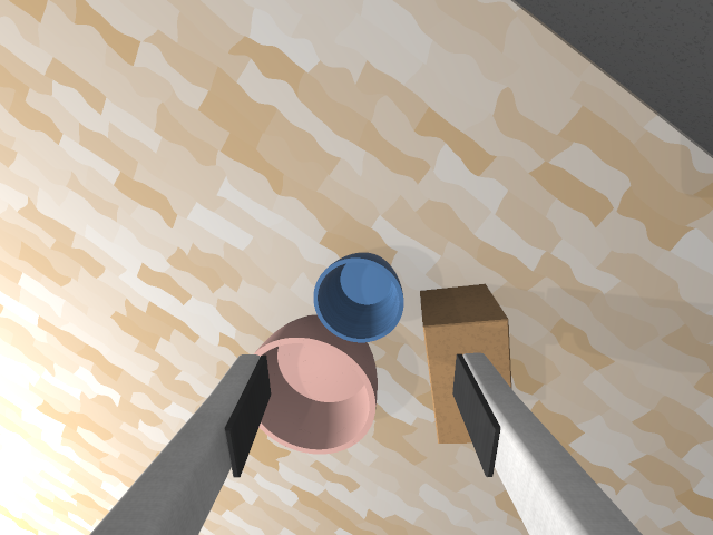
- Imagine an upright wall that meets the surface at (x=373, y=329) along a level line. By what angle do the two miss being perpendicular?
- 84 degrees
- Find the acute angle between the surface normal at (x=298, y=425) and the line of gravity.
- 86 degrees
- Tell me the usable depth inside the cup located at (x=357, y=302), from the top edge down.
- 3.9 cm
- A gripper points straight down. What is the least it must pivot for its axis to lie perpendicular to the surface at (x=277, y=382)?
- 77 degrees
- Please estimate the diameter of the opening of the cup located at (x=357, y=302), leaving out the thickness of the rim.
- 5.1 cm
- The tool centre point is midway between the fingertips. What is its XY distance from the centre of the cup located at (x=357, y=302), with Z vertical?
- 1.2 cm
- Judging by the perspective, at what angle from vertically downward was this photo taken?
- 20 degrees
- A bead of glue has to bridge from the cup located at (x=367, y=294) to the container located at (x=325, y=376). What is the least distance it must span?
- 0.5 cm
